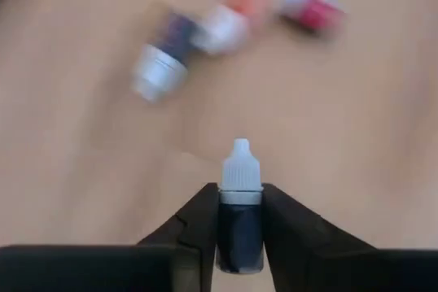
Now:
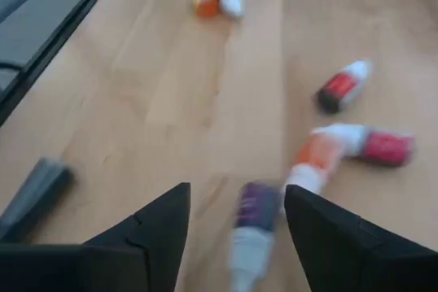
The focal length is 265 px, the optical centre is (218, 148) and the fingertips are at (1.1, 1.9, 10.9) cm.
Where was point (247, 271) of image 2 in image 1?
[154, 83]
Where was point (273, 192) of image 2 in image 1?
[193, 26]
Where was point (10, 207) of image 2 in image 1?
out of view
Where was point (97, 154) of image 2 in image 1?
out of view
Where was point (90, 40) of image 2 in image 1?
out of view
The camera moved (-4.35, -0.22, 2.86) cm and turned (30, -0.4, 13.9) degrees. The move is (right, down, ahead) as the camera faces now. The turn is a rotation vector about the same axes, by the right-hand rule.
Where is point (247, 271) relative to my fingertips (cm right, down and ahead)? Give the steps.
Match in image 1: (154, 83)
Lens distortion: small
Corrected for the turn = (154, 83) rotated by (-30, 0.4, -13.9) degrees = (158, 242)
Shift in x = 158 - 247 = -89 px
Pixels from centre = 158 - 218 = -60 px
Depth = (focal length · move right - pixels from centre · move ahead) / shift = (265 · (-4.35) - (-60) · 2.86) / (-89) = (-1152.75 - (-171.6)) / (-89) = -981.15 / (-89) = 11.0 cm
Right of the camera = (x - centre x) · depth / focal length = (247 - 218) · 11.0 / 265 = 1.2 cm
Down from the camera = (y - centre y) · depth / focal length = (271 - 148) · 11.0 / 265 = 5.1 cm
From the fingertips = (right, down, depth) - fingertips = (1.2, 5.1, 11.0) - (1.1, 1.9, 10.9) = (0.1, 3.2, 0.1) cm
If I closed now, would that point be between the fingertips? no
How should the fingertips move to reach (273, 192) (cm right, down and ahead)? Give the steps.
Match in image 1: (193, 26)
Lens distortion: small
Corrected for the turn = (193, 26) rotated by (-30, 0.4, -13.9) degrees = (187, 180)
Shift in x = 187 - 273 = -86 px
Pixels from centre = 187 - 218 = -31 px
Depth = (focal length · move right - pixels from centre · move ahead) / shift = (265 · (-4.35) - (-31) · 2.86) / (-86) = (-1152.75 - (-88.66)) / (-86) = -1064.09 / (-86) = 12.4 cm
Right of the camera = (x - centre x) · depth / focal length = (273 - 218) · 12.4 / 265 = 2.6 cm
Down from the camera = (y - centre y) · depth / focal length = (192 - 148) · 12.4 / 265 = 2.1 cm
From the fingertips = (right, down, depth) - fingertips = (2.6, 2.1, 12.4) - (1.1, 1.9, 10.9) = (1.5, 0.2, 1.5) cm
If I closed now, would that point be between the fingertips? maybe
